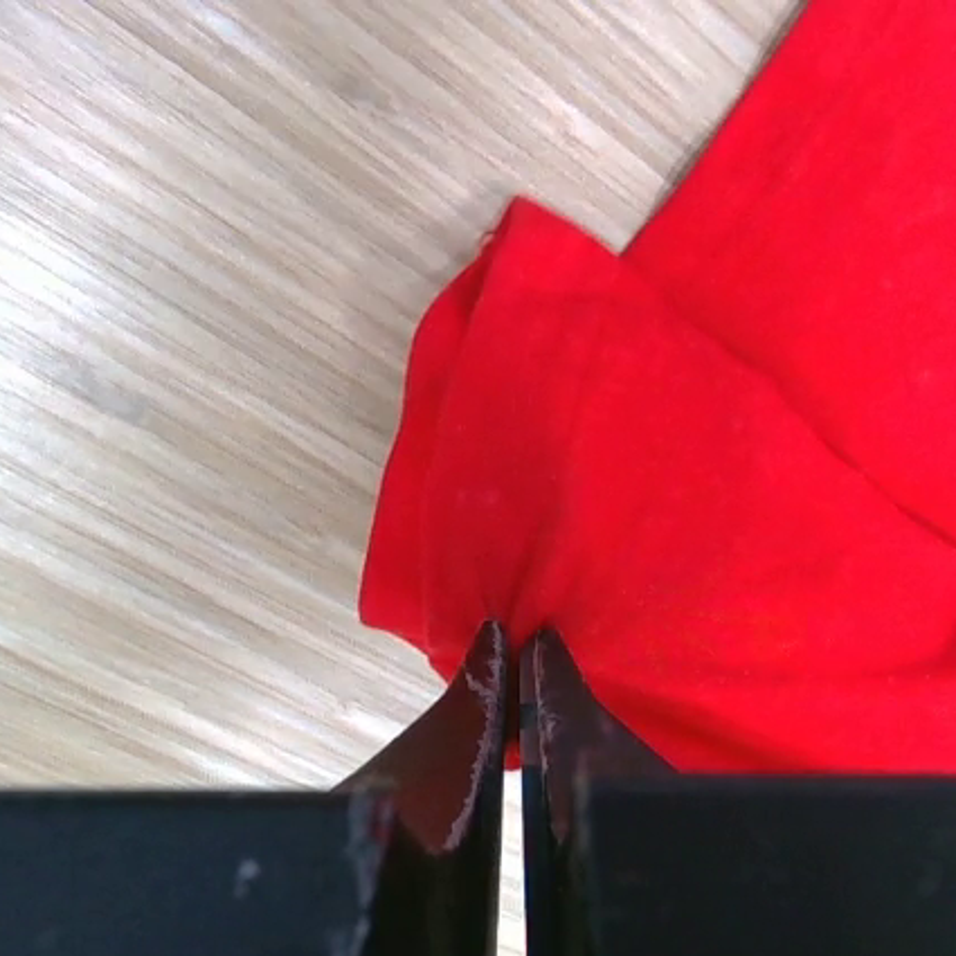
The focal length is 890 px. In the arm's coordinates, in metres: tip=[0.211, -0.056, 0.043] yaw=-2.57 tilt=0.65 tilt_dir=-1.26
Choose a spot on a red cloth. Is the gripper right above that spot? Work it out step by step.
Red cloth: at (864, 471)
Spot straight below the gripper: (485, 584)
Offset right in the picture ≈ 0.089 m
Offset up in the picture ≈ 0.020 m
Picture right, in the arm's axes = (cos(yaw), sin(yaw)) = (cos(-2.57), sin(-2.57)) = (-0.841, -0.541)
Picture up, in the arm's axes = (-sin(yaw), cos(yaw)) = (0.541, -0.841)
Move = offset right · picture right + offset up · picture up = 0.089 · (-0.841, -0.541) + 0.020 · (0.541, -0.841) = (-0.064, -0.065) m
New position = tip + move = (0.211, -0.056) + (-0.064, -0.065) = (0.147, -0.121) m
Distance to move = √((-0.064)² + (-0.065)²) = 0.091 m
Lined up (within 0.02 m)? 0.091 ≥ 0.02, so no
